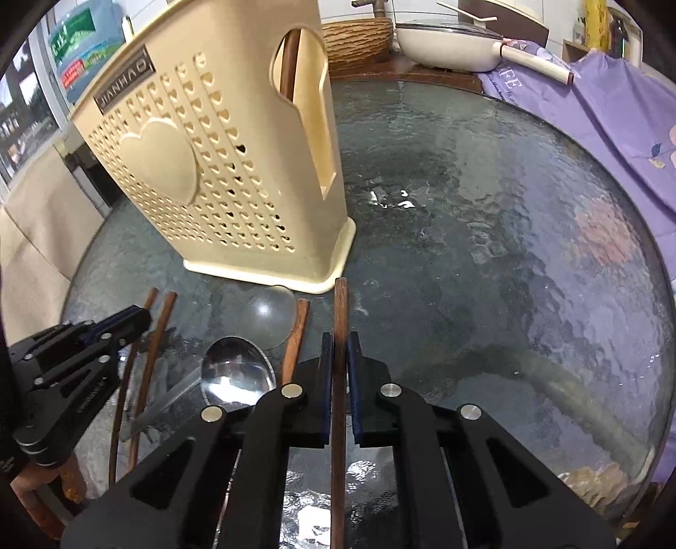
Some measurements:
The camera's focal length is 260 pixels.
### In this picture, how far from the camera is the point at (402, 111)? Spell it out.
Twelve inches.

### In this picture, how far from the camera is the point at (232, 246)? Spell it out.
Six inches.

### In this picture, how far from the camera is the point at (254, 234)? Spell it out.
Five inches.

### In this picture, how far from the camera is the point at (200, 217)? Spell it out.
Five inches.

### In this picture, how far from the camera is the point at (363, 419)? Spell it out.
Three inches.

### In this picture, how far from the camera is the point at (480, 344)? Spell it out.
Five inches.

### I need to know if the point at (222, 420) is closer than 5.5 inches to the camera. (yes/no)
Yes.

